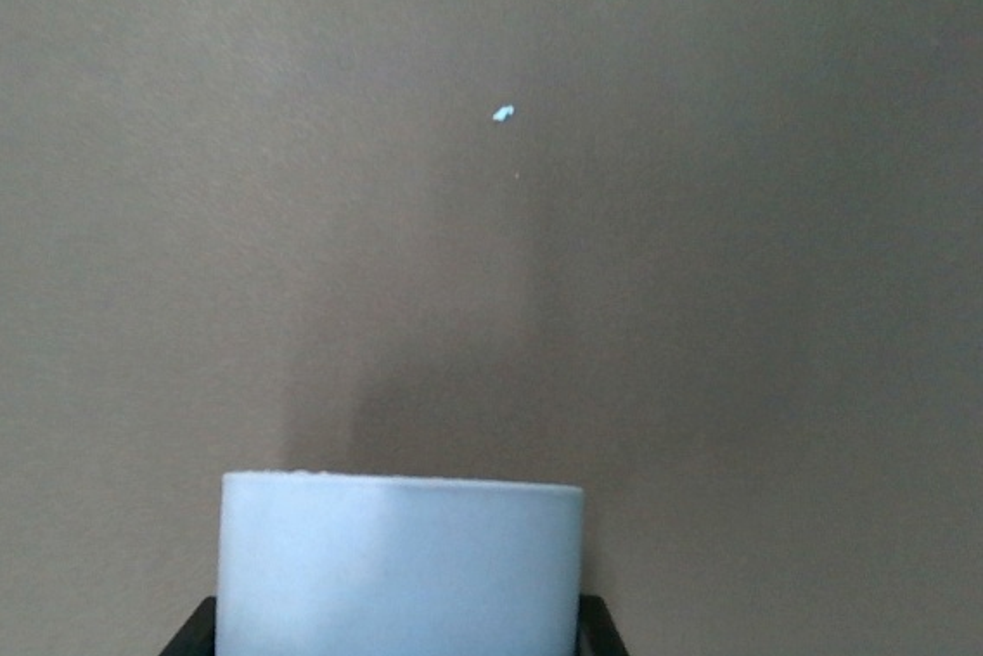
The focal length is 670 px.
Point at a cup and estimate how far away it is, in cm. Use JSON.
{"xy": [397, 611], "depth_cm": 11.2}
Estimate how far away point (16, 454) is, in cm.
20.1
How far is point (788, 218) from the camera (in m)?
0.213
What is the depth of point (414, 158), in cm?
21.2
